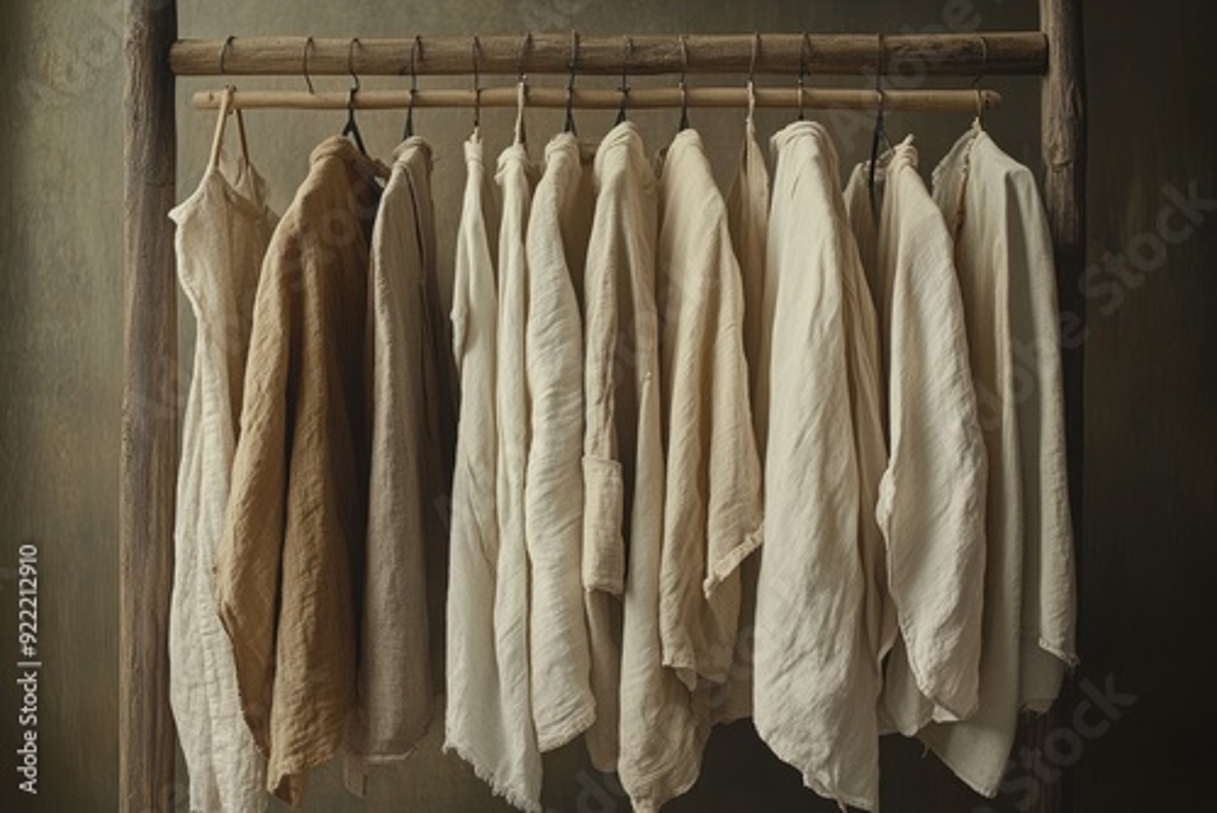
What is the Euclidean distance between the beige linen garment @ column 1013, row 449 and the wooden hanging rod @ column 617, row 54 (m)? Leave out the unit. -> 0.71
how long is the thing, the wooden hanging rod @ column 617, row 54
Use m. Leave out the unit. -> 1.14
Compute the real length of the beige linen garment @ column 1013, row 449. Use m. Leave out the unit. -> 0.83
What's the camera depth reading for the beige linen garment @ column 1013, row 449 (m)? Leave out the unit. -> 1.92
